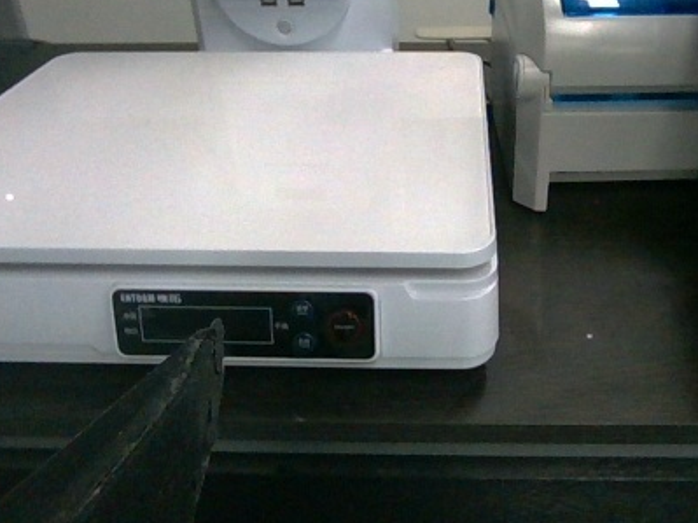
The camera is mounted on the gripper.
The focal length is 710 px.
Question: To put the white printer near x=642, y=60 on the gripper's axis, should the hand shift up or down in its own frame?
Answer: down

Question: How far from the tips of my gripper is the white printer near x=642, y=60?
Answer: 41.2 cm

